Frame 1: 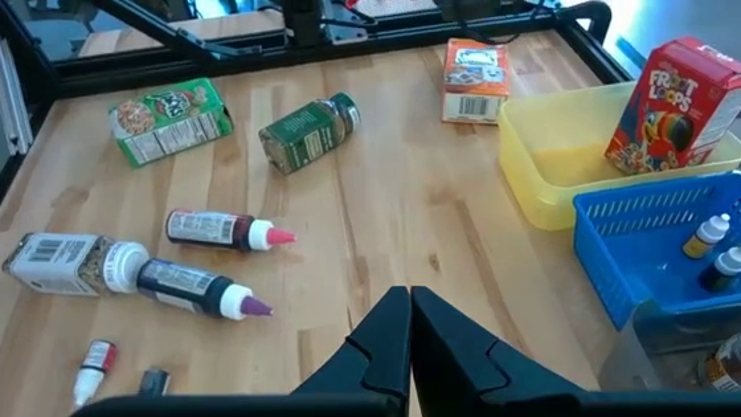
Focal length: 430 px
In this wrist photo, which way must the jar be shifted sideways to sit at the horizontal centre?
right
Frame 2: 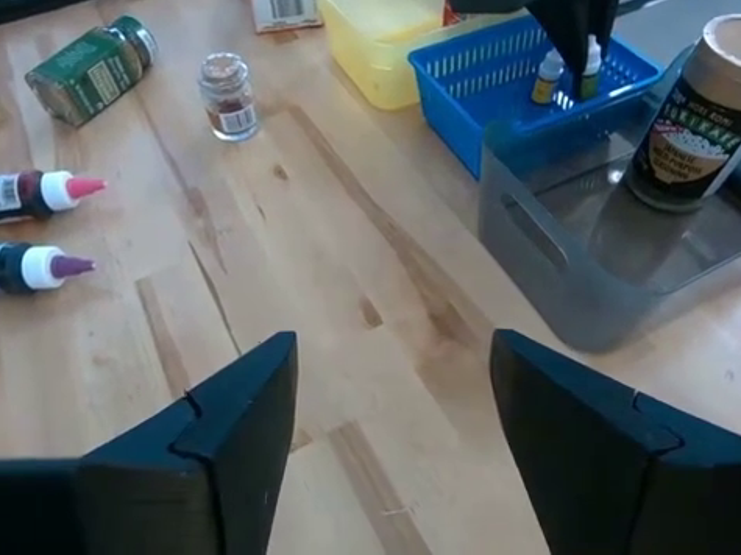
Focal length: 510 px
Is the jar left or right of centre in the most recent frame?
left
